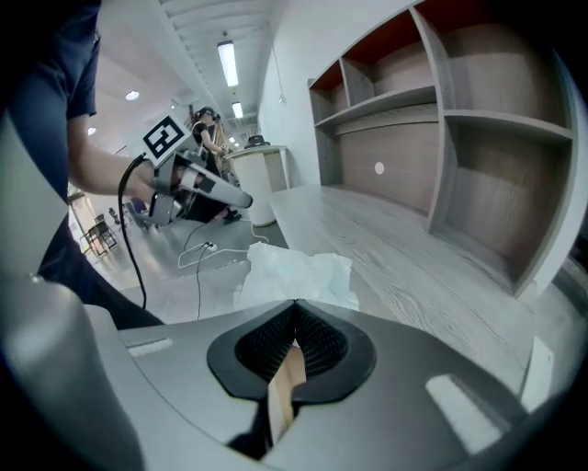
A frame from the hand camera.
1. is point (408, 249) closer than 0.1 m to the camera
no
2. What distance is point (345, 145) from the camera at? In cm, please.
63.3 cm
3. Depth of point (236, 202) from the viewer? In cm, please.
19.9 cm
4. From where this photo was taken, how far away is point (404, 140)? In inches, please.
13.1 in
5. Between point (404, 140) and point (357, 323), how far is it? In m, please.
0.552 m
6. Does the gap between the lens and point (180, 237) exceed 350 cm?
no
